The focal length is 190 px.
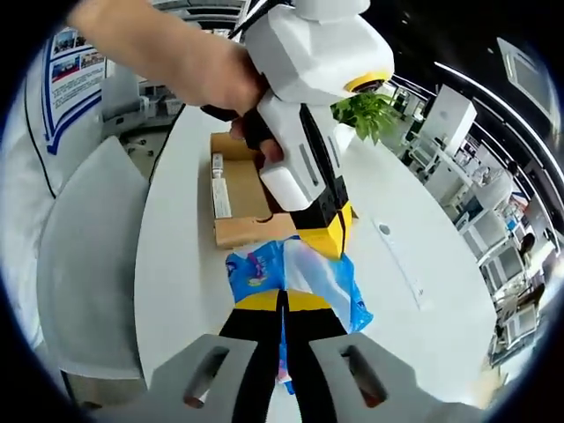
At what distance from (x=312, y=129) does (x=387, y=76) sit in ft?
0.213

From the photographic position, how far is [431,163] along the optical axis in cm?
223.6

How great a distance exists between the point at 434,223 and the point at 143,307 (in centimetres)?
93.4

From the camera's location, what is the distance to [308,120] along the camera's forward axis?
0.118m

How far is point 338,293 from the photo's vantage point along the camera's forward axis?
0.127m

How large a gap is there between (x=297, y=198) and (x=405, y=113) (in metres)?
6.694

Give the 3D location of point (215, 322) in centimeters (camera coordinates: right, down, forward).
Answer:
(-10.4, 17.4, 23.3)

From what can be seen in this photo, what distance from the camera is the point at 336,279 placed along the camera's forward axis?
135mm

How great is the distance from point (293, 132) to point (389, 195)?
0.651 m

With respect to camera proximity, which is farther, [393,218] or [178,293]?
[393,218]

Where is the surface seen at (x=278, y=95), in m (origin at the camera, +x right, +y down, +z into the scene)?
(-0.002, -0.057, 0.081)

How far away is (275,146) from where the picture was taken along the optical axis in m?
0.099

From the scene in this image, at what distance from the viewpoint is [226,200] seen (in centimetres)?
32.1

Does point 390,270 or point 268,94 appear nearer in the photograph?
point 268,94

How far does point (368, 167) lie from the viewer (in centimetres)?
71.9

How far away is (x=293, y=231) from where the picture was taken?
342mm

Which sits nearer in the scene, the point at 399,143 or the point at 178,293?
the point at 178,293

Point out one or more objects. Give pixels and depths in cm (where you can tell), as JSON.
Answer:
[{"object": "potted plant", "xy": [366, 110], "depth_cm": 58.6}, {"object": "open cardboard shoe box", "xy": [240, 207], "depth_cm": 40.1}, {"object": "grey mesh chair", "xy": [79, 256]}]
